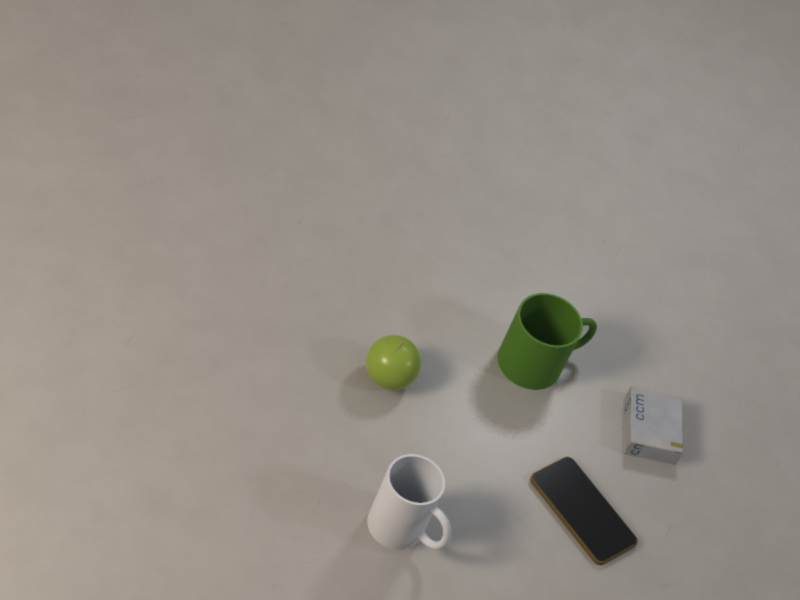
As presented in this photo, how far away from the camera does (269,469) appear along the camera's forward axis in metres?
2.266

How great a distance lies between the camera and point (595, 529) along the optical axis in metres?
2.318

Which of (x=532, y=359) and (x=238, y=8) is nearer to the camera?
(x=532, y=359)

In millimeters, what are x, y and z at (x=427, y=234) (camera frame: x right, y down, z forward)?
(37, -89, 2562)

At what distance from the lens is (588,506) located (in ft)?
7.665

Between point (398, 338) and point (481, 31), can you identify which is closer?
point (398, 338)

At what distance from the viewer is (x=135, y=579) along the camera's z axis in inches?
83.93

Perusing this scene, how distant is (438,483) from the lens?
2.208 metres

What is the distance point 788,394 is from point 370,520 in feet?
2.121

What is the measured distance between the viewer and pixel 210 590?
2146mm

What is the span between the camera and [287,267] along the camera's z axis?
8.092 ft

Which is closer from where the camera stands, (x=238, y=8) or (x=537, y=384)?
(x=537, y=384)

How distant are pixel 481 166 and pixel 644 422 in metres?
0.470

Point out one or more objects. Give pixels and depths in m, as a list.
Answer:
- phone (584, 510): 2.331 m

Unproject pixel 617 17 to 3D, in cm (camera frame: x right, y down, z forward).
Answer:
(33.7, -43.8, 293.8)

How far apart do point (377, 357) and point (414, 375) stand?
5.2 cm

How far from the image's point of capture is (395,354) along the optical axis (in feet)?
7.677

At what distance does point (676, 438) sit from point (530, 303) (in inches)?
9.95
